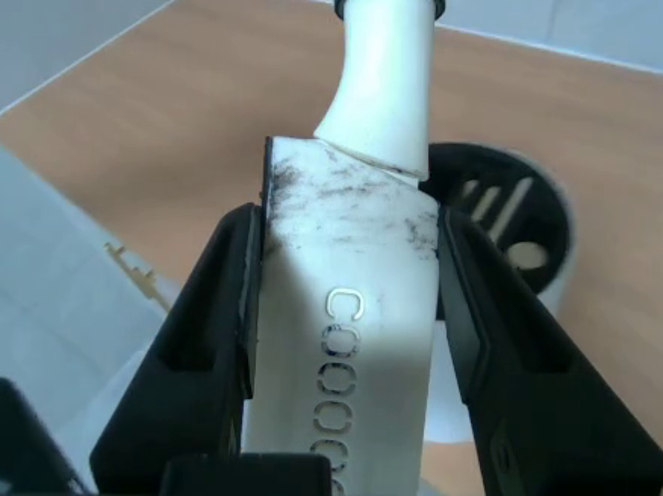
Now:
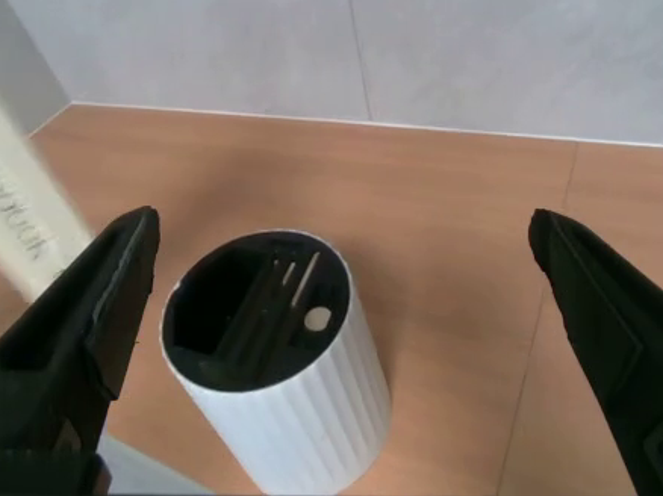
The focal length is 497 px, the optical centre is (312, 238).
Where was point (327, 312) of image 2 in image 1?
[542, 250]
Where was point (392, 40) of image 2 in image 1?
out of view
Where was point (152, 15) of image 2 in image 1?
out of view
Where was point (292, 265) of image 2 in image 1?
[494, 190]
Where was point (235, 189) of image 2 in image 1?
hidden
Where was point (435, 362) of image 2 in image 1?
[596, 329]
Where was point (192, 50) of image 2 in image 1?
out of view
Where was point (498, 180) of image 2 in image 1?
out of view
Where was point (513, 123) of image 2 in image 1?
out of view
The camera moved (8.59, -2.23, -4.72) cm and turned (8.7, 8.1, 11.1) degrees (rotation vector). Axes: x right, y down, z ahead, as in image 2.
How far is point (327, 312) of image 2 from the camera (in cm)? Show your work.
Match in image 1: (542, 250)
Lens distortion: small
Corrected for the turn = (542, 250) rotated by (-8.7, -8.1, -11.1) degrees = (468, 287)
Parallax in x = 468 − 327 = 141 px
Pixels from centre = 468 − 312 = 156 px
Depth = (focal length × move right − pixels from centre × move ahead) / parallax = (497 × 8.59 − 156 × (-4.72)) / 141 = (4269.23 − (-736.32)) / 141 = 5005.55 / 141 = 35.5 cm
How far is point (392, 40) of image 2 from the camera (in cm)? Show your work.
Match in image 1: out of view, so can't triangulate
Depth by eye ≈ 66.1 cm
